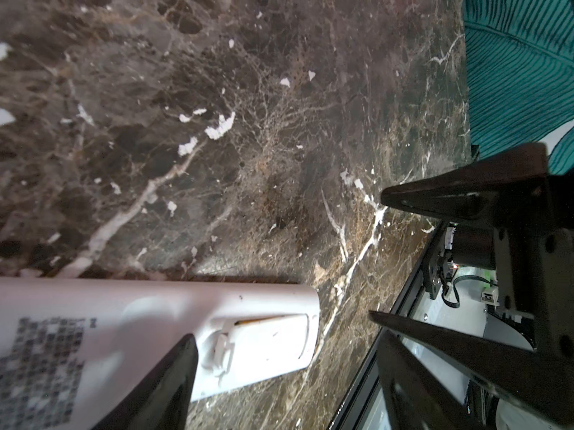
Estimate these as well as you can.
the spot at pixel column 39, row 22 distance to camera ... 8.1 cm
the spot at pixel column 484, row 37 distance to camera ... 47.6 cm
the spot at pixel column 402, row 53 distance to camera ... 27.3 cm
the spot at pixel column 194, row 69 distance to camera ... 11.7 cm
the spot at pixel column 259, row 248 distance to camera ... 15.3 cm
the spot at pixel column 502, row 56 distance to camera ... 47.2 cm
